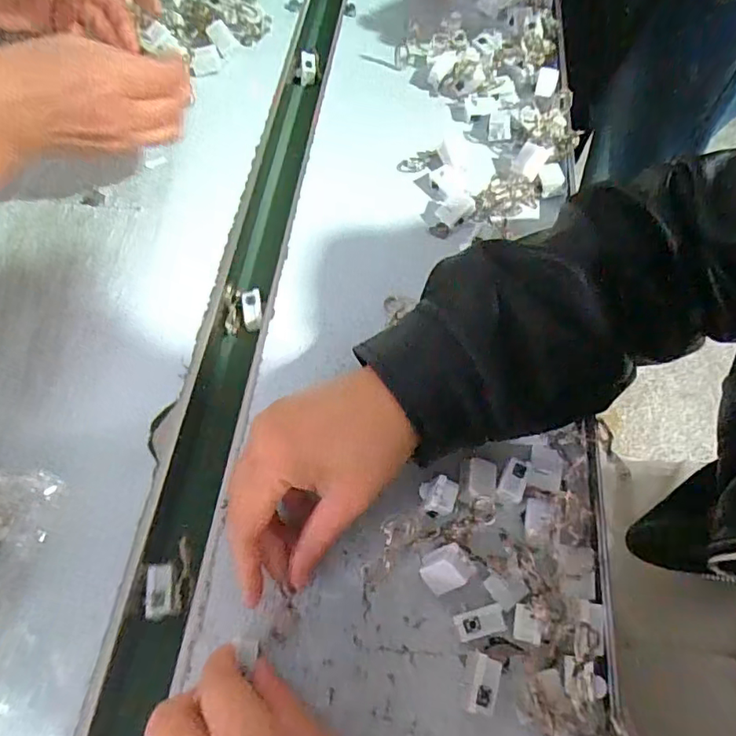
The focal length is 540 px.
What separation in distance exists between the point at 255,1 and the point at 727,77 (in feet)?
1.712

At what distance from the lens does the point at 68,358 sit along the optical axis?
36.0cm

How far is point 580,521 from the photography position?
0.979 feet

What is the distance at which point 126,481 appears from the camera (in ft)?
1.041

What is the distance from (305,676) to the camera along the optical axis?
0.276m

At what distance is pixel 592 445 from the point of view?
31.5cm

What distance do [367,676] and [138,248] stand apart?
33.1 centimetres

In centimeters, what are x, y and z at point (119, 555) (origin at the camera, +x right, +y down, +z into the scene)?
(-13.9, 10.5, 29.9)

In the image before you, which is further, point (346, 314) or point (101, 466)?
point (346, 314)

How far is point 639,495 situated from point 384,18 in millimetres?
552

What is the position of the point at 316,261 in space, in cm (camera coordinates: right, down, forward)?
(-3.8, -7.8, 39.5)

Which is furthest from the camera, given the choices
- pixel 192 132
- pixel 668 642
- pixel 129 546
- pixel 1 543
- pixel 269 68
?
pixel 269 68

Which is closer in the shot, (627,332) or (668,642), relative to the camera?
(627,332)

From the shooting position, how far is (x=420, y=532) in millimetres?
298

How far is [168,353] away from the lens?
14.22 inches

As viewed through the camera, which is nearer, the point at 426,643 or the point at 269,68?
the point at 426,643

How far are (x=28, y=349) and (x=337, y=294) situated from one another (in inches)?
8.41

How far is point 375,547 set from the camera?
30.1 centimetres

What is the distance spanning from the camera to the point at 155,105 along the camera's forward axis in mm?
351

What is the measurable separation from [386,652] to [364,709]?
0.092 ft

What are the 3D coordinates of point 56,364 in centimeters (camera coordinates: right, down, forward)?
(-20.8, -0.3, 35.8)

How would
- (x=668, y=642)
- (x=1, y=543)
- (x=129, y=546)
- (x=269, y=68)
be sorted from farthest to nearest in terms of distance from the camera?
(x=269, y=68) → (x=668, y=642) → (x=129, y=546) → (x=1, y=543)

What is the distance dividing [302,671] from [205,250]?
0.294 m
